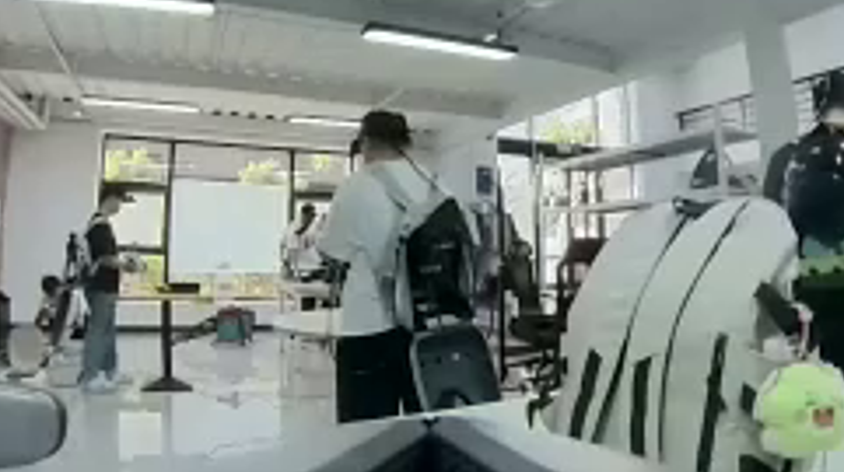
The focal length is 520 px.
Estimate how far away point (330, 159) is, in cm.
483.7
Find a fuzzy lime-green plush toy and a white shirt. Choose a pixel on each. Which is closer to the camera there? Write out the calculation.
Fuzzy lime-green plush toy: pixel (803, 410), depth ≈ 42.7 cm
White shirt: pixel (365, 218), depth ≈ 181.9 cm
Comparison: 42.7 < 181.9
Closer to the camera: fuzzy lime-green plush toy
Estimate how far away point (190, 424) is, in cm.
280.7
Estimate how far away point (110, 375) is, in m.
3.407
